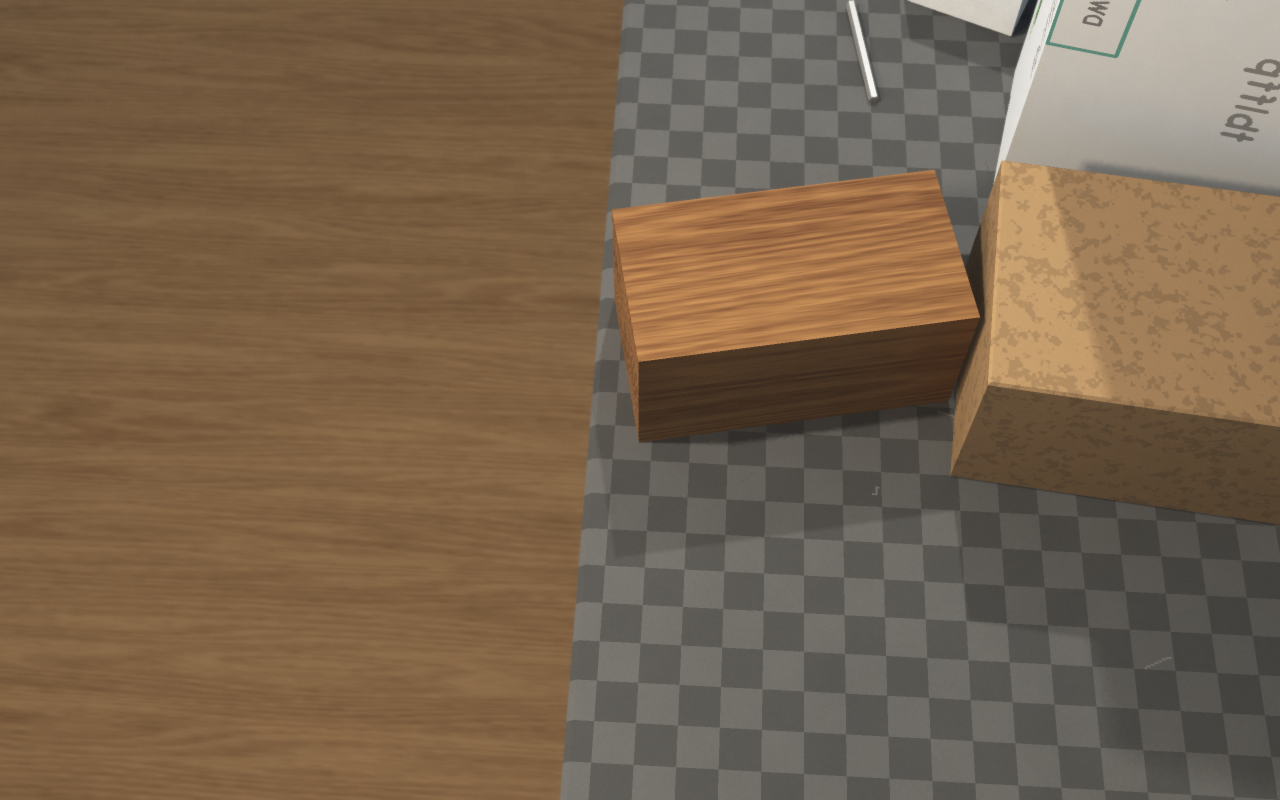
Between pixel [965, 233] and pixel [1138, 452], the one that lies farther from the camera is pixel [965, 233].
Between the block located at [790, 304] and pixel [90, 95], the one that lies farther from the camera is pixel [90, 95].
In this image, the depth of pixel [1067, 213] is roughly 422 mm.
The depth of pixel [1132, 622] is 423 mm.
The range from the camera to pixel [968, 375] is 436 mm.
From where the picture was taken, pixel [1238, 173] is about 448 mm away.
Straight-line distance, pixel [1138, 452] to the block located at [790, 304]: 106 mm.
